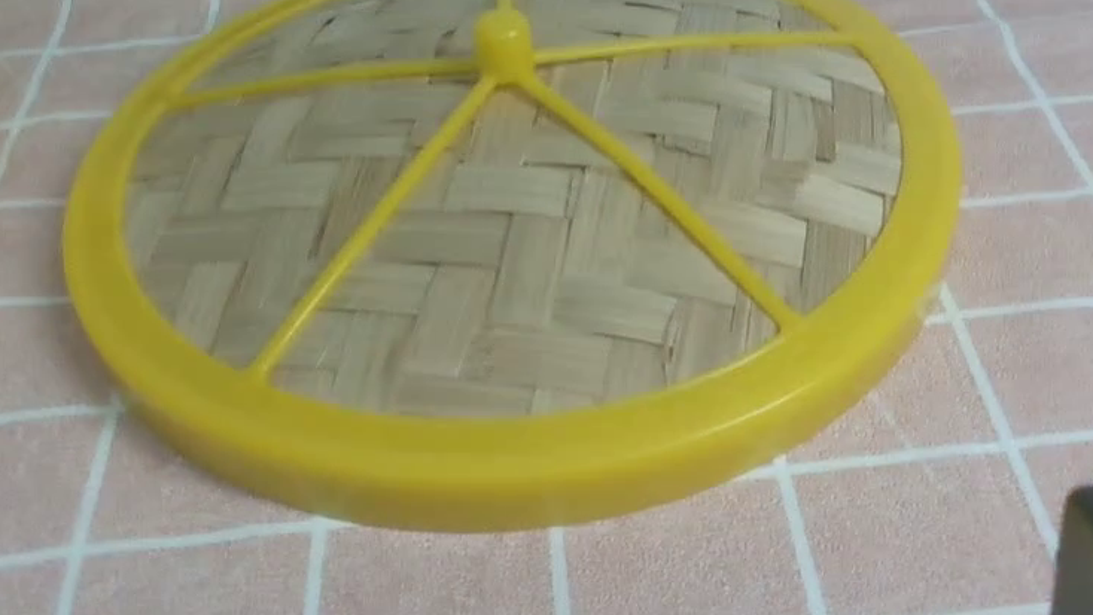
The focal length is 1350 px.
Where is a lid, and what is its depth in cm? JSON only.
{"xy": [508, 224], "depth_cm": 31.9}
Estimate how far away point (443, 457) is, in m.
0.276
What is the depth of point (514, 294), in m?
0.305
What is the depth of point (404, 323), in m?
0.301
